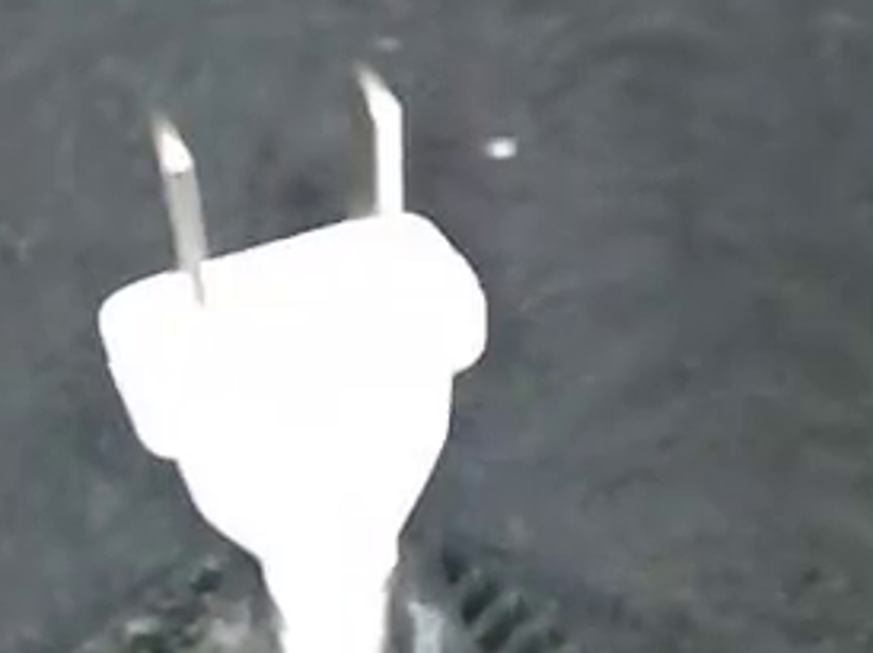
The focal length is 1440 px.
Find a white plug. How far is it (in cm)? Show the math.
Location: (285, 367)
Endpoints: (156, 454), (481, 307)
Apparent size = sqrt((481 - 156)^2 + (454 - 307)^2) = 357 px
Actual size ≈ 2.6 cm
Depth = focal length * actual size / apparent size = 1440 * 2.6 / 357 = 10.5 cm
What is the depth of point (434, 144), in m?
0.099
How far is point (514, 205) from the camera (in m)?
0.101
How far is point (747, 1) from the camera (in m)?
0.095
